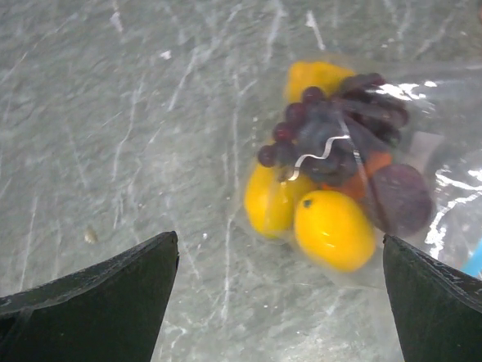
The lemon at x=334, y=229, left or right of the fingertips, and how much? (in centimeters) Count right as positive. -> 3.8
How far does the arm still need to advance before the fingertips are even with the lemon at x=334, y=229? (in centimeters) -> 7.8
